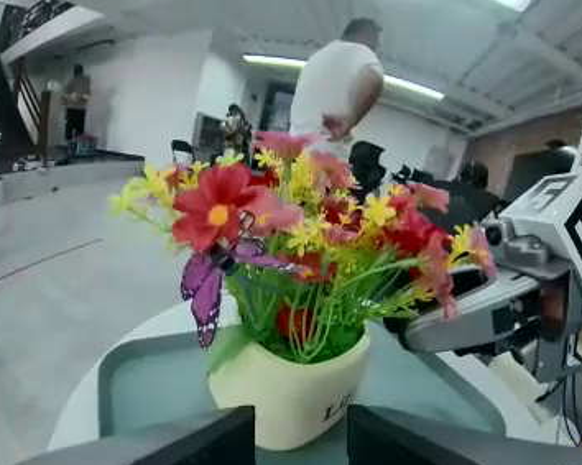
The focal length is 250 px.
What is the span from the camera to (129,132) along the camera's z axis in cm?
424.9

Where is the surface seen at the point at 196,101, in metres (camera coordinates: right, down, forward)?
(-1.562, -2.239, 3.966)

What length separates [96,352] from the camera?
0.867 m

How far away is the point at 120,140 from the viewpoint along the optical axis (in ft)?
14.139

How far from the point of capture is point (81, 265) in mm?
1444

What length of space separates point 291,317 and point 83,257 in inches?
81.90

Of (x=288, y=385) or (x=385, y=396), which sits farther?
(x=385, y=396)

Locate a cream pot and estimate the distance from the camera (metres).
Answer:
(288,391), 0.114 metres

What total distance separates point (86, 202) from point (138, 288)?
2015 mm

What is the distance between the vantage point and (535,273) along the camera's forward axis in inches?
4.82

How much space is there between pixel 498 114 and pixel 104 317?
577.1cm

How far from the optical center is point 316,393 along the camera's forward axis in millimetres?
117

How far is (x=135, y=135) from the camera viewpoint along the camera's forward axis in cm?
424.7

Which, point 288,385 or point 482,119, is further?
point 482,119

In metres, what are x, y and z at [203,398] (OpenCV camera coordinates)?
(-0.071, 0.126, 0.160)

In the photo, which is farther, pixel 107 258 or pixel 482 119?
pixel 482 119

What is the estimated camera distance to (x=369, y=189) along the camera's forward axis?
2318mm
